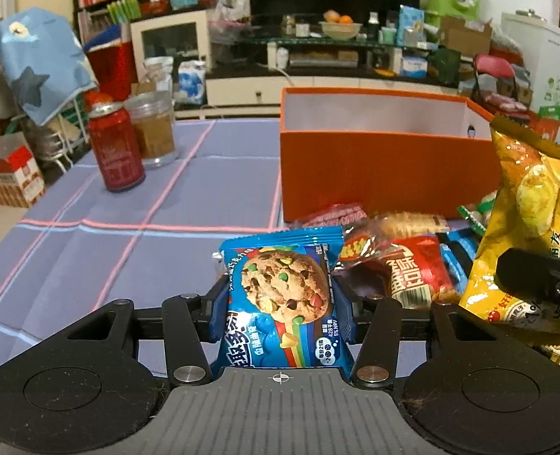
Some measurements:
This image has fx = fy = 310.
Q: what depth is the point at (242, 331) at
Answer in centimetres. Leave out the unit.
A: 12.3
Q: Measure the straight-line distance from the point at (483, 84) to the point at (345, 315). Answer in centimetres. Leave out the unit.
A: 185.8
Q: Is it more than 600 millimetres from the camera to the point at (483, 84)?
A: Yes
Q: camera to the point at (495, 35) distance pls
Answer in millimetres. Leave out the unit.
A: 1259
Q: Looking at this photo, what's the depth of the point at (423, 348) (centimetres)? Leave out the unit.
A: 20.7
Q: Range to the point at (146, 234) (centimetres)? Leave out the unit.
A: 32.4
